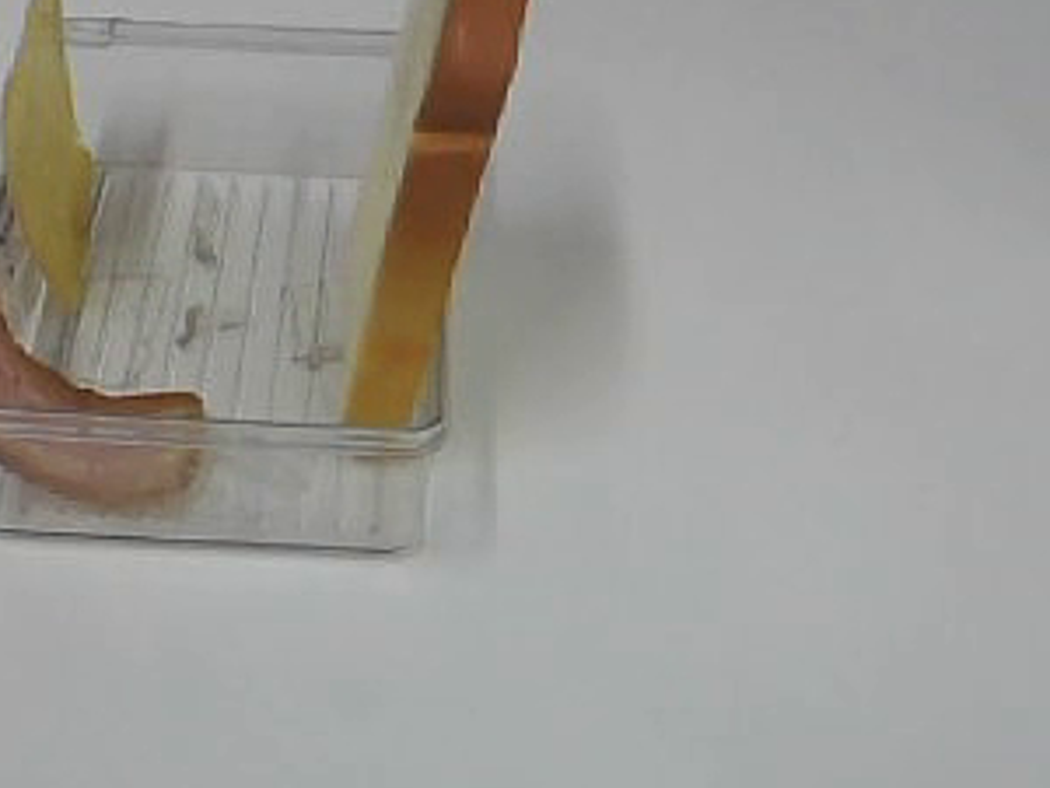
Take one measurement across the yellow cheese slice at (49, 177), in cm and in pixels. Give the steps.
Real size ≈ 8.8 cm
Opposite edges: (30, 0), (64, 307)
Size in pixels = √((64 - 30)² + (307 - 0)²) = 309 px
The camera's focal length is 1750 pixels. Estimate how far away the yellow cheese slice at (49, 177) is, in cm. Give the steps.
Distance from the camera = focal length · real size / size in pixels = 1750 · 8.8 / 309 = 49.8 cm
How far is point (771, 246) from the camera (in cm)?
56.9
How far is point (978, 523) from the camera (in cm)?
49.0
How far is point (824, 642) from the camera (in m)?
0.462
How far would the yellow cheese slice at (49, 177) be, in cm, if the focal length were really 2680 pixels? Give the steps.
Distance from the camera = focal length · real size / size in pixels = 2680 · 8.8 / 309 = 76.3 cm
